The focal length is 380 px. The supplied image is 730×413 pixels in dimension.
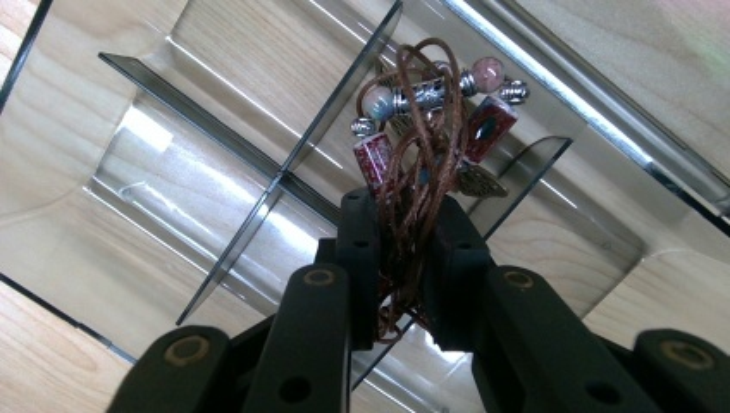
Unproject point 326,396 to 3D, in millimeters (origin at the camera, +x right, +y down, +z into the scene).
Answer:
(-5, 24, 47)

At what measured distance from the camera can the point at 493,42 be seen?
12.3cm

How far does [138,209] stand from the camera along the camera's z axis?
145 mm

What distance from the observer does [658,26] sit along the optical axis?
120mm

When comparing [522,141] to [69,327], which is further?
[69,327]

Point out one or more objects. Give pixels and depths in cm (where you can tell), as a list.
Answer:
- dividers [284,167]: 13.3 cm
- corded bead bracelet [431,121]

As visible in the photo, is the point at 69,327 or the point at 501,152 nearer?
the point at 501,152

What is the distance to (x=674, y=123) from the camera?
127 millimetres

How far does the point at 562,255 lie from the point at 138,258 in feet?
0.542

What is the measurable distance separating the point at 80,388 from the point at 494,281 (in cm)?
19.2

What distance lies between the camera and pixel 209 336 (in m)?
0.060

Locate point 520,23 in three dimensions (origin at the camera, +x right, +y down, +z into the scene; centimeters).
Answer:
(5.1, -5.9, 12.0)

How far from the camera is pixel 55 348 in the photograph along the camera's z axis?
16.2cm

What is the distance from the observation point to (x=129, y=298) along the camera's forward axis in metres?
0.154

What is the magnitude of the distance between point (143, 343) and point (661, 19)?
228 mm

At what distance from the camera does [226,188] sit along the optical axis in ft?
0.462

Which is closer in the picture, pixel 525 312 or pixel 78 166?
pixel 525 312

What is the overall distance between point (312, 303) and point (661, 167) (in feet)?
0.440
